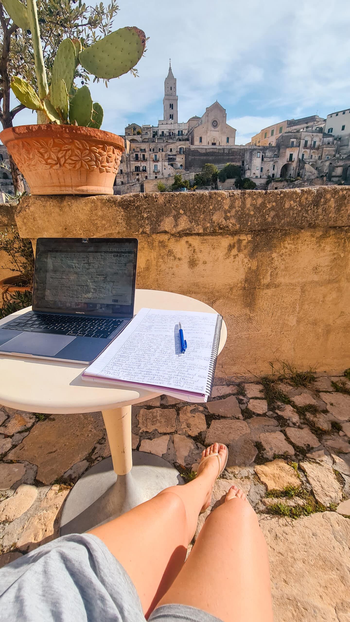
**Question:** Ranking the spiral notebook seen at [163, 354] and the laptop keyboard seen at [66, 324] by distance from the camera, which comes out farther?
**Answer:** Probably the laptop keyboard.

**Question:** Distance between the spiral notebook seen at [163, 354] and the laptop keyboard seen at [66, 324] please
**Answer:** It comes to 26.8 centimetres.

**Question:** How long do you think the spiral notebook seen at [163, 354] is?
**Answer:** It comes to about 26.7 centimetres.

